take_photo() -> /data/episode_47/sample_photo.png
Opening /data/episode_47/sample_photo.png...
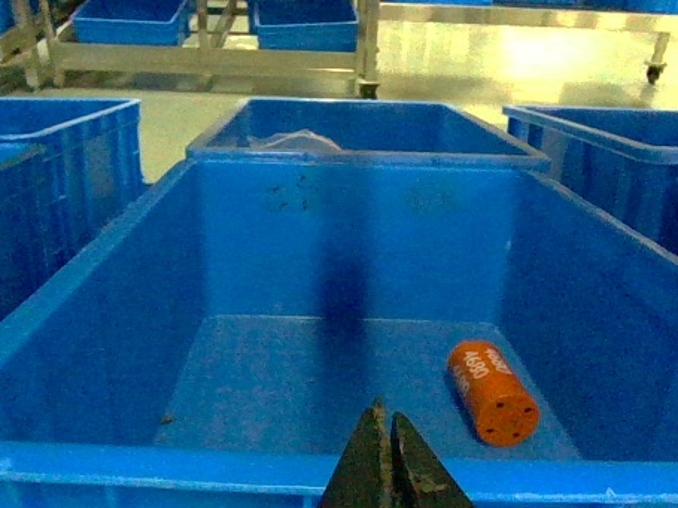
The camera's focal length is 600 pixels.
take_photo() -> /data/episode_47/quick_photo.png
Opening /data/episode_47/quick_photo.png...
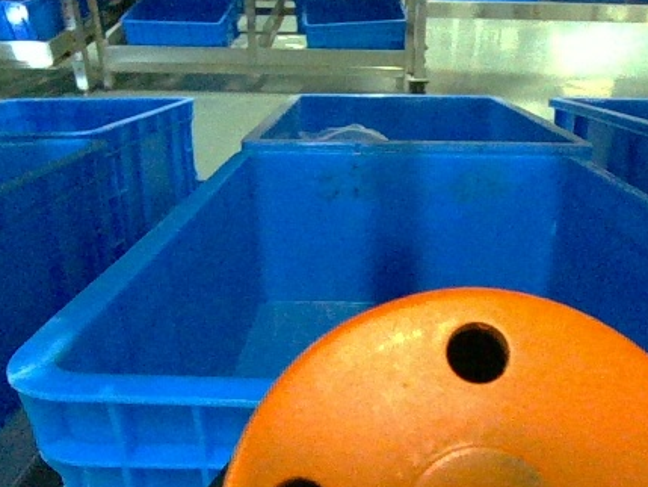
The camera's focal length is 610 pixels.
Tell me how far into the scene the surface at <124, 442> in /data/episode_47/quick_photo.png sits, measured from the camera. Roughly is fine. 19 cm
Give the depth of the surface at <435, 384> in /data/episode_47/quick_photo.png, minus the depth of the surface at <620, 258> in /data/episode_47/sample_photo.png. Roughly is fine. -32 cm
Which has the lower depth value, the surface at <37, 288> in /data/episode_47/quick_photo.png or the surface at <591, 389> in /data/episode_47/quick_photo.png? the surface at <591, 389> in /data/episode_47/quick_photo.png
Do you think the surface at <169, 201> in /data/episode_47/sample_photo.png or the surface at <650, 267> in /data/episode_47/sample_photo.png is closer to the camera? the surface at <650, 267> in /data/episode_47/sample_photo.png
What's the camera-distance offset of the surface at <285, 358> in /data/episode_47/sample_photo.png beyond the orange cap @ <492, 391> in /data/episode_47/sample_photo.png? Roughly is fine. 12 cm
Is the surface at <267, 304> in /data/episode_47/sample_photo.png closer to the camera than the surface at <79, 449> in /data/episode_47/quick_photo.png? no
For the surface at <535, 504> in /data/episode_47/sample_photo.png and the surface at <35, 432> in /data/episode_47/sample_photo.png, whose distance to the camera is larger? the surface at <35, 432> in /data/episode_47/sample_photo.png
